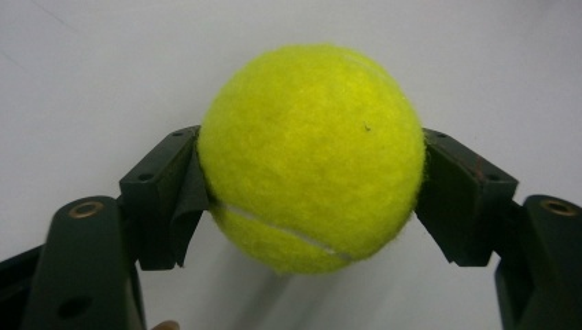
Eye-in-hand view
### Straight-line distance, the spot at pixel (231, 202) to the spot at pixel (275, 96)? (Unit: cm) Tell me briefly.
Roughly 2.9 cm.

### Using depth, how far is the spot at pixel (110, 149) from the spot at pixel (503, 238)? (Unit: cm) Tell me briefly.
Straight line: 15.5 cm.

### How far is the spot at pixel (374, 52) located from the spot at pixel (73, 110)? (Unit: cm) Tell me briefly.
About 15.7 cm, straight-line.

